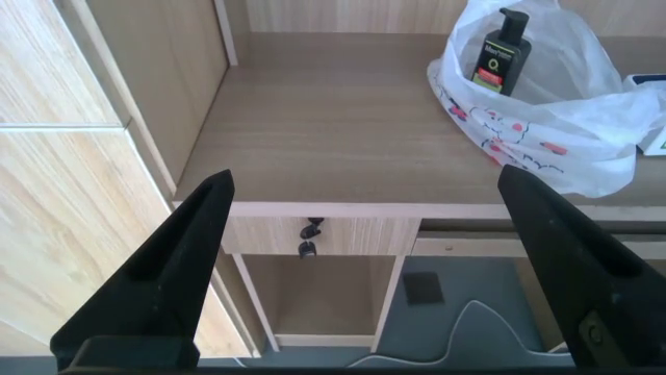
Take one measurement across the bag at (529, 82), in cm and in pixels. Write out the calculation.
Physical span ≈ 27.5 cm
Edge pixels: (451, 35), (635, 147)
Span in the image = √((635 − 451)² + (147 − 35)²) = 215 px
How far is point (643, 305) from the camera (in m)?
0.072
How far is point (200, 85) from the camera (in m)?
0.508
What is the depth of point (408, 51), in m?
0.672
